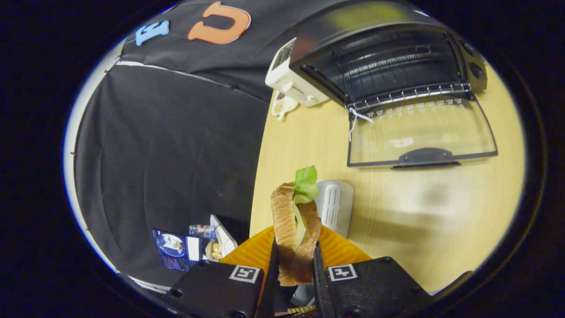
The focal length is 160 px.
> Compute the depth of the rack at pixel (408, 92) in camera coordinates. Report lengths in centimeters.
17.2 cm
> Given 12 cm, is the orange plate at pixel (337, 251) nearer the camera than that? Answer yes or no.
yes
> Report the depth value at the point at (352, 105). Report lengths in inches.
10.5 in
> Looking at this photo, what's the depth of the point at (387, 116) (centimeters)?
23.5 cm
